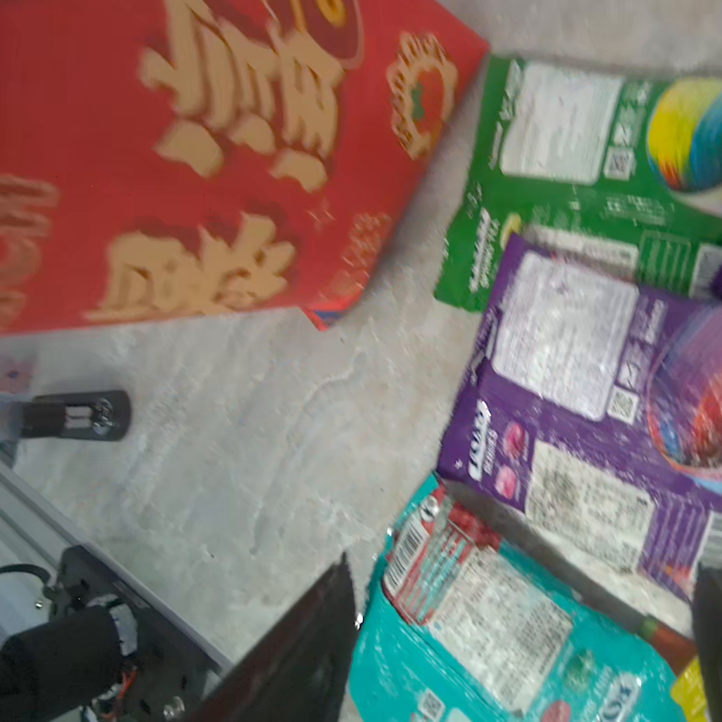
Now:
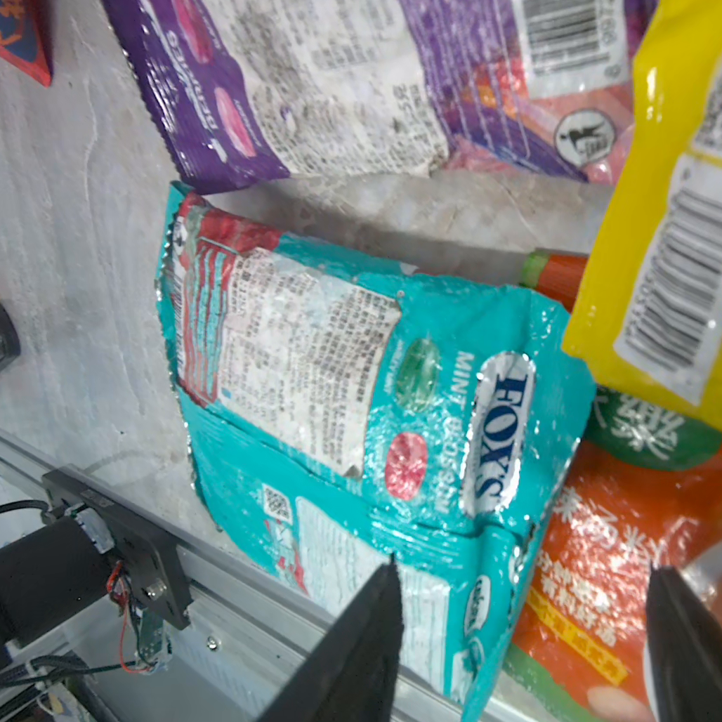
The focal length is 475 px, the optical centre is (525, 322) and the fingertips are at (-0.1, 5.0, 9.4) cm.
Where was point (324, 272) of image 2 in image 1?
[530, 581]
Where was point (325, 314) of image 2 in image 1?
[528, 610]
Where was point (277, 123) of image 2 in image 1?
[541, 505]
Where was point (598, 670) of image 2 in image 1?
out of view
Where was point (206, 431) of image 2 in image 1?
[399, 638]
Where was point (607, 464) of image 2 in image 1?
out of view
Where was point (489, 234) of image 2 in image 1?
[624, 593]
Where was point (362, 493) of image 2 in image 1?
out of view
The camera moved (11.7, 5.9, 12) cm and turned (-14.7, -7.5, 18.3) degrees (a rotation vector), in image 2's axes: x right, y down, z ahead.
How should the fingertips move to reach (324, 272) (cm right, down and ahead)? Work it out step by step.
Same point in image 1: (530, 581)
Lens distortion: small
Without the rotation = (530, 581) rotated by (14.7, 7.5, -18.3) degrees = (645, 422)
Parallax in x = 645 − 324 = 321 px
Pixels from centre = 645 − 525 = 120 px
Depth = (focal length × move right − pixels from centre × move ahead) ÷ parallax = (475 × 11.7 − 120 × 12) ÷ 321 = (5557.5 − 1440) ÷ 321 = 4117.5 ÷ 321 = 12.8 cm
Right of the camera = (x − centre x) × depth ÷ focal length = (324 − 525) × 12.8 ÷ 475 = -5.4 cm
Down from the camera = (y − centre y) × depth ÷ focal length = (272 − 322) × 12.8 ÷ 475 = -1.3 cm
Offset = (right, down, depth) − fingertips = (-5.4, -1.3, 12.8) − (-0.1, 5.0, 9.4) = (-5.3, -6.3, 3.4) cm
Would closing now pinch that exact spot? no
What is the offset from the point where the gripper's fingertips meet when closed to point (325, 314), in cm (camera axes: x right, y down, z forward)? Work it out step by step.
Same point in image 1: (528, 610)
Lens distortion: small
Without the rotation = (528, 610) rotated by (14.7, 7.5, -18.3) degrees = (651, 445)
Parallax in x = 651 − 325 = 326 px
Pixels from centre = 651 − 525 = 126 px
Depth = (focal length × move right − pixels from centre × move ahead) ÷ parallax = (475 × 11.7 − 126 × 12) ÷ 326 = (5557.5 − 1512) ÷ 326 = 4045.5 ÷ 326 = 12.4 cm
Right of the camera = (x − centre x) × depth ÷ focal length = (325 − 525) × 12.4 ÷ 475 = -5.2 cm
Down from the camera = (y − centre y) × depth ÷ focal length = (314 − 322) × 12.4 ÷ 475 = -0.2 cm
Offset = (right, down, depth) − fingertips = (-5.2, -0.2, 12.4) − (-0.1, 5.0, 9.4) = (-5.1, -5.2, 3.0) cm
Would closing now pinch that exact spot? no
